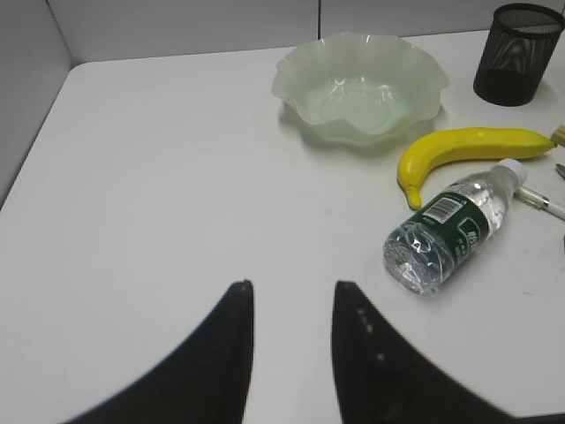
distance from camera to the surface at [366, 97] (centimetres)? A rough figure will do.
Approx. 60 cm.
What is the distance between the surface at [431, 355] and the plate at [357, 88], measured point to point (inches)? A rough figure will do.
Approx. 15 in.
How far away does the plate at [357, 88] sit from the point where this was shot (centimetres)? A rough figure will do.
Approx. 62 cm.
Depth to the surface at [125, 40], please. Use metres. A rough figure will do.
Approx. 0.68 m.
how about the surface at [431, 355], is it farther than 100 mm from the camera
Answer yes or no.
Yes.
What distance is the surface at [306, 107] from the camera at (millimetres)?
Approx. 579 mm.
